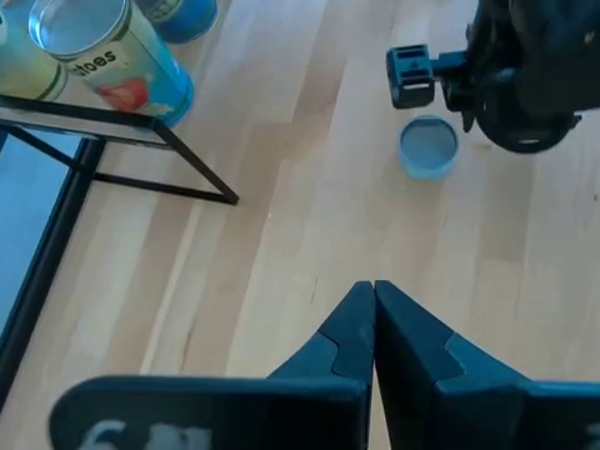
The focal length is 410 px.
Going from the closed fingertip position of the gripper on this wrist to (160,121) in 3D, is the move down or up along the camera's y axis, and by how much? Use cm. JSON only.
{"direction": "up", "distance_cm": 10.1}

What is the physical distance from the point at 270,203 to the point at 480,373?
0.425 meters

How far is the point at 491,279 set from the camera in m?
0.399

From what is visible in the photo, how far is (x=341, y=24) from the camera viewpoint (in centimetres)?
52.8

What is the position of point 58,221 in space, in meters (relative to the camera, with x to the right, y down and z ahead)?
(-0.293, -0.004, 0.514)

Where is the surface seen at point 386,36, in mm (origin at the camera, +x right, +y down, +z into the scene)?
(111, -240, 509)

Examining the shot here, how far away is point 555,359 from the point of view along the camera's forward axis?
36.6 centimetres

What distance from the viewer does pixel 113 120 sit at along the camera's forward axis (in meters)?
0.328

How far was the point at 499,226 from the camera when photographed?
16.22 inches

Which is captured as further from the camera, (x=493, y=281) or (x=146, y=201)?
(x=146, y=201)

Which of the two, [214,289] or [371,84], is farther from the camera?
[371,84]

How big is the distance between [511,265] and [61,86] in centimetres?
46.5

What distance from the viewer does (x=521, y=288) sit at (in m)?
0.390

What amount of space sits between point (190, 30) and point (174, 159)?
187 mm

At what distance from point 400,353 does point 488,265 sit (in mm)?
375

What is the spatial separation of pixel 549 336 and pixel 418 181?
20.5cm

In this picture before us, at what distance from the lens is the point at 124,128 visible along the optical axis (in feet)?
1.085

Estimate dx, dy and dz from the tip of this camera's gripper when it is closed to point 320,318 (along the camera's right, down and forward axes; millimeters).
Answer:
(4, 78, 318)

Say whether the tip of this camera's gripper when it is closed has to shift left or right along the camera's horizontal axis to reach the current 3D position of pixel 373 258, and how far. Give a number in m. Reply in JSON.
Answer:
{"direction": "right", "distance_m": 0.061}

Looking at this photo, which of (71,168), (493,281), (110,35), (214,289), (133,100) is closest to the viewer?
(110,35)

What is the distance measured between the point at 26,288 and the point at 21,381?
0.346 ft

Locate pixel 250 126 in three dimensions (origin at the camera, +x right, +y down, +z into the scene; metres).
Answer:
(-0.060, -0.122, 0.512)

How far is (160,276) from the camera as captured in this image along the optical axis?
18.91 inches

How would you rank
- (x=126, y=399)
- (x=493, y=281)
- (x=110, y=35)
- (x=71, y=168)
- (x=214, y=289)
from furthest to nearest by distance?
(x=71, y=168)
(x=214, y=289)
(x=493, y=281)
(x=110, y=35)
(x=126, y=399)

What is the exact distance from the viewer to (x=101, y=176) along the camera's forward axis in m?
0.535

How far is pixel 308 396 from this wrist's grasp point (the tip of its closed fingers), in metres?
0.076

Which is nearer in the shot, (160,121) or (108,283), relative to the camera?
(160,121)
